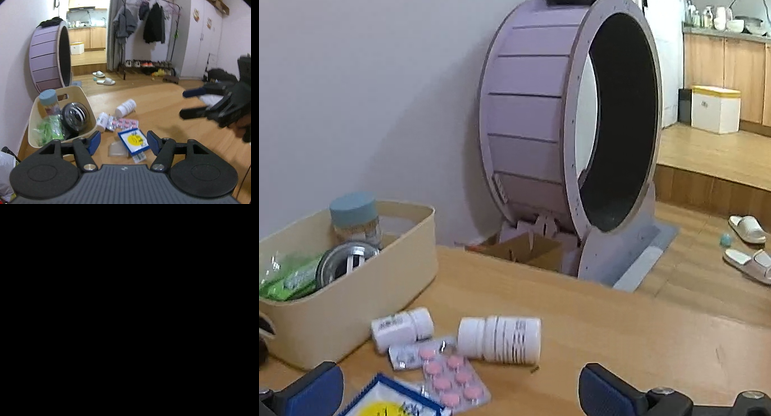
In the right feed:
Length of the straight line joining the cream bin located at (x=359, y=304) and the small white bottle located at (x=401, y=327)? Answer: about 38mm
In this picture, how far from the camera is the cream bin located at (x=359, y=304)? Answer: about 303mm
Need depth of the small white bottle located at (x=401, y=327) from the camera. Answer: about 305mm
